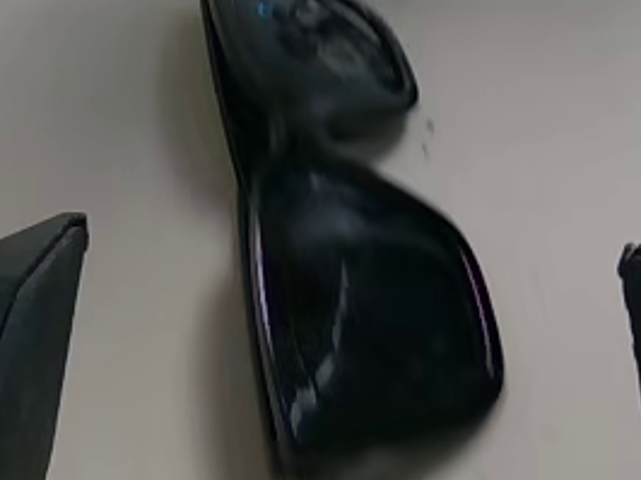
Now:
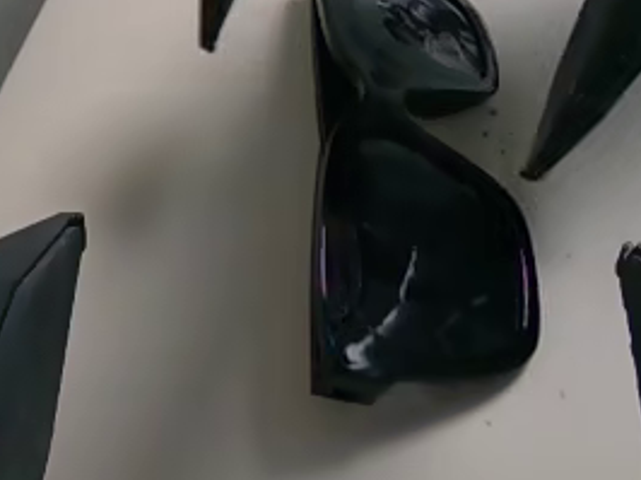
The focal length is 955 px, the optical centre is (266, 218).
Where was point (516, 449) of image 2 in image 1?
out of view
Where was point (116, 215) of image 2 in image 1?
hidden
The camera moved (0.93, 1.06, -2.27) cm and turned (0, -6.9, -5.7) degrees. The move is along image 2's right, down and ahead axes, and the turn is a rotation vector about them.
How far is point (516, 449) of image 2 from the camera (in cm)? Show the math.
Match in image 1: out of view, so can't triangulate
Depth ≈ 19.5 cm
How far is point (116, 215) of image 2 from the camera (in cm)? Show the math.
Match in image 1: hidden, so can't triangulate
Depth ≈ 23.8 cm
